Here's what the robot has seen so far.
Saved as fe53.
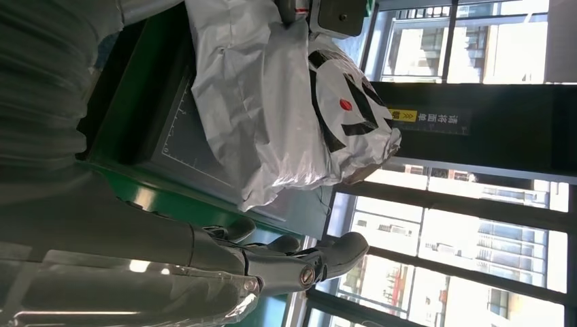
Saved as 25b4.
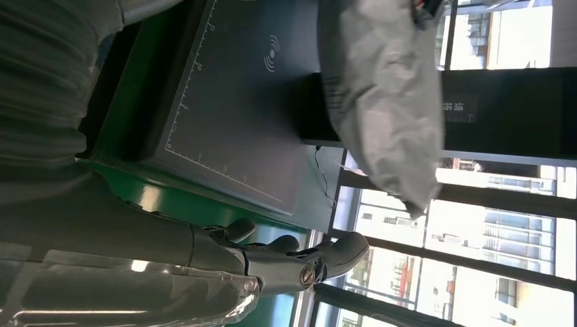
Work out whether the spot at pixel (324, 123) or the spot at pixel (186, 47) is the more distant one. The spot at pixel (324, 123).
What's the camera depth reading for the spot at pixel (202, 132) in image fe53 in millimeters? About 345 mm.
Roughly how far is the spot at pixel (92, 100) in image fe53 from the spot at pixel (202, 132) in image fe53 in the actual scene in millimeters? About 113 mm.
